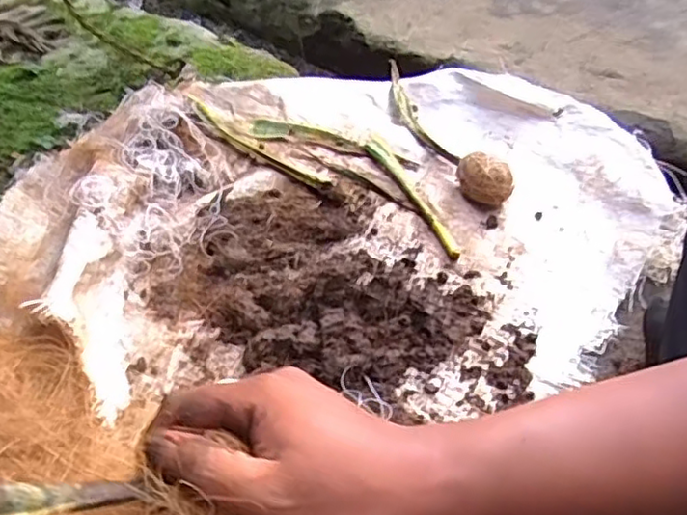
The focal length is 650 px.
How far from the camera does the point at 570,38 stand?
1.095 m

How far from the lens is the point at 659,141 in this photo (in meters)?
0.928

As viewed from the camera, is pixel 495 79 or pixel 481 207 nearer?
pixel 481 207

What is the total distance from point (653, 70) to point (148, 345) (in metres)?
0.873

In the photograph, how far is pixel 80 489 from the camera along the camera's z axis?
0.956 feet

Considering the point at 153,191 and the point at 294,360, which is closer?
the point at 294,360

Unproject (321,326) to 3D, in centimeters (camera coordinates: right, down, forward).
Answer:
(-2.2, 7.1, 67.4)

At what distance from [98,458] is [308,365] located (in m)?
0.210

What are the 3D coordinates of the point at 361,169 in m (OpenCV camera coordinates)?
(0.024, -0.120, 0.887)

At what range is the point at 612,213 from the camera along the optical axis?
0.829 m

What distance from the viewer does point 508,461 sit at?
0.326 meters

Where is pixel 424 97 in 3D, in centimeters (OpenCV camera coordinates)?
(12.3, -24.4, 99.8)

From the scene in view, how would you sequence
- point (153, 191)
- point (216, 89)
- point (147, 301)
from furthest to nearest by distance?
point (216, 89) → point (153, 191) → point (147, 301)

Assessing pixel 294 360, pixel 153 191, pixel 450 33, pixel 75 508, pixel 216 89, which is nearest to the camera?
pixel 75 508

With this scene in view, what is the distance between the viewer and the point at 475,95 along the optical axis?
98.0 centimetres

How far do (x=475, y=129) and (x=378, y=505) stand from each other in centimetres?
75.1

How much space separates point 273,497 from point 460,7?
41.21 inches

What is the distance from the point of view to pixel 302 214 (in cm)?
81.5

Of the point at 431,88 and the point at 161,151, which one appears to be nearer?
the point at 161,151

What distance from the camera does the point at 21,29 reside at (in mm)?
1106

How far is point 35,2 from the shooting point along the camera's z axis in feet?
3.909

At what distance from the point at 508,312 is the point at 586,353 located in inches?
3.61

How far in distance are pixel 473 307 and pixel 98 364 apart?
0.406 m
